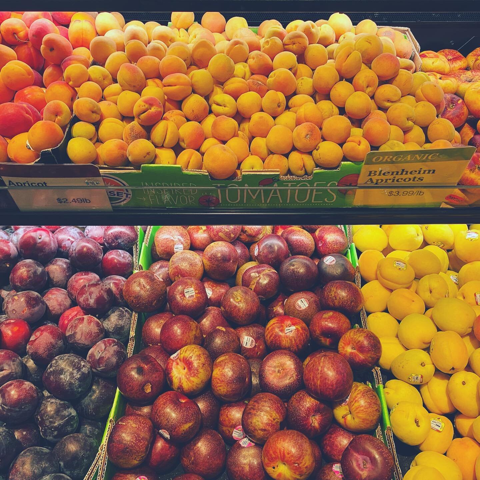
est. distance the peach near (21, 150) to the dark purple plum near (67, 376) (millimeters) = 320
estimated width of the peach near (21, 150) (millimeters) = 42
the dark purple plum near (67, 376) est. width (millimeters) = 66
